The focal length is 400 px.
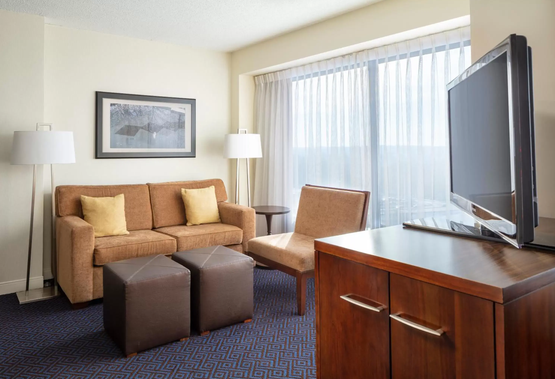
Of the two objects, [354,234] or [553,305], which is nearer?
[553,305]

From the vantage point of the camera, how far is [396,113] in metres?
3.39

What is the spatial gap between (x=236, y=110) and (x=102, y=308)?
9.14ft

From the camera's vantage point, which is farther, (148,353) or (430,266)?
(148,353)

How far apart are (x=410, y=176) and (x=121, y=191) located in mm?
2707

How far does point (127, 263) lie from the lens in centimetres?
270

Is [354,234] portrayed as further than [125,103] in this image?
No

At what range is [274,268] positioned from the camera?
3201 mm

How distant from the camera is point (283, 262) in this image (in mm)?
3086

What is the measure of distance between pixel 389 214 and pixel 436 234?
83.9 inches

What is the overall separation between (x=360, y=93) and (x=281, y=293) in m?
1.94

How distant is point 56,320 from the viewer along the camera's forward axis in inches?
115

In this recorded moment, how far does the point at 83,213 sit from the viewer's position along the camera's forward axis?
3.63 m

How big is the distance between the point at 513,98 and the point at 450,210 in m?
2.26

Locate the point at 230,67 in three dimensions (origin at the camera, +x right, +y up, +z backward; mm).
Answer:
(-587, 1526, -4988)

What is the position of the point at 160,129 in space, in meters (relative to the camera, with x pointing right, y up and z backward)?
(-1.30, 0.67, -4.44)

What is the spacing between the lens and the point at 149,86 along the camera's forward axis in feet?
14.3

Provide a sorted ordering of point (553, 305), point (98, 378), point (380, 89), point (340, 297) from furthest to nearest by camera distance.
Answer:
1. point (380, 89)
2. point (98, 378)
3. point (340, 297)
4. point (553, 305)

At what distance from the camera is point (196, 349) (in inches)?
97.3

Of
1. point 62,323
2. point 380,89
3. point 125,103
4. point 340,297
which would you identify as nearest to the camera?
point 340,297

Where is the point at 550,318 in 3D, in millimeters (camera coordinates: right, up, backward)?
(685, -324, -999)

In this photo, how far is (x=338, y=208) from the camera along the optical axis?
3366 millimetres

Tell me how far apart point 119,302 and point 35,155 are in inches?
62.9
